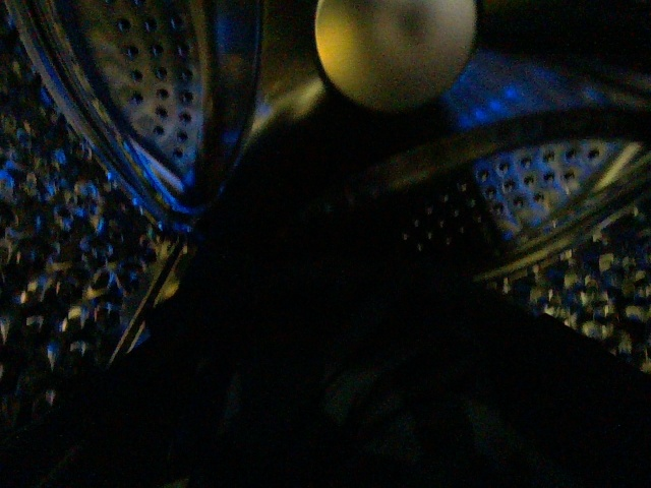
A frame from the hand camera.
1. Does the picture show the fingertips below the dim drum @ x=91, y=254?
yes
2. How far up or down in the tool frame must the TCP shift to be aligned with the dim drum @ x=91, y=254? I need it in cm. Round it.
down 7 cm
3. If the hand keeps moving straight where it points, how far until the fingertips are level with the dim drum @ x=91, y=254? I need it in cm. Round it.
16 cm
